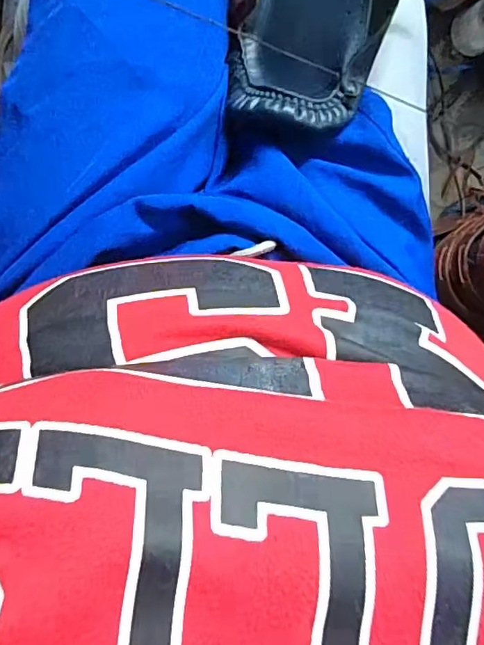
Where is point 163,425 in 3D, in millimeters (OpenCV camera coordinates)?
(-22, 27, 148)

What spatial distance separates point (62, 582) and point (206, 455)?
0.04 meters

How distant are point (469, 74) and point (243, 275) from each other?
73.3cm

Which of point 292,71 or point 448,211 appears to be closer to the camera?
point 292,71

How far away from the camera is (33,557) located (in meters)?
0.12

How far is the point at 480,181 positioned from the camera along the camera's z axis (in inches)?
30.42

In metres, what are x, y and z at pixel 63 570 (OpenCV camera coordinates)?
(-0.040, 0.054, 0.123)

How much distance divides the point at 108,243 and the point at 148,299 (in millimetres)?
73

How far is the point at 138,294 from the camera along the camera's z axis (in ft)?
0.71

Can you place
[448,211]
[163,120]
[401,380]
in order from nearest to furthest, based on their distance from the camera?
[401,380]
[163,120]
[448,211]

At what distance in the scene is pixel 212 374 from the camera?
0.18m

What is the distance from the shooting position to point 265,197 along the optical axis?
0.983ft

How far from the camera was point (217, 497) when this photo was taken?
0.460ft

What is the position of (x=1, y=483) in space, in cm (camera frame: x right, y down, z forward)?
(-6.0, 3.9, 13.3)

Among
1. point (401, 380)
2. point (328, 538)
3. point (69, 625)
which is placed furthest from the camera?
point (401, 380)

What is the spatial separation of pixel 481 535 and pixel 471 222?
65.6 centimetres

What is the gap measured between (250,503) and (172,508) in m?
0.02

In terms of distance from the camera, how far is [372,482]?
0.15 meters

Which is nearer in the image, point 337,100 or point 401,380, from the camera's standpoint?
point 401,380

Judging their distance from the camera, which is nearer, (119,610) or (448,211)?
(119,610)

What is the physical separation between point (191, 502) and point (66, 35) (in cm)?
26.6

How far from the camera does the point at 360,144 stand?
30.2 cm

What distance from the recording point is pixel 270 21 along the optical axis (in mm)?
321
